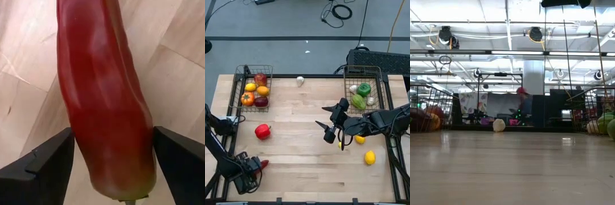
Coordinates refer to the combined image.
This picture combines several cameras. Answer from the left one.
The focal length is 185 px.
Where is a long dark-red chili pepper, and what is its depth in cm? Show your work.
Location: (105, 114)
Edge pixels: (66, 108), (139, 87)
Size in pixels = √((139 - 66)² + (108 - 87)²) = 76 px
Actual size ≈ 3.6 cm
Depth = focal length · actual size / size in pixels = 185 · 3.6 / 76 = 8.8 cm
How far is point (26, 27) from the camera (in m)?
0.105
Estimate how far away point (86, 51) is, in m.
0.078
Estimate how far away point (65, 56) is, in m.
0.080
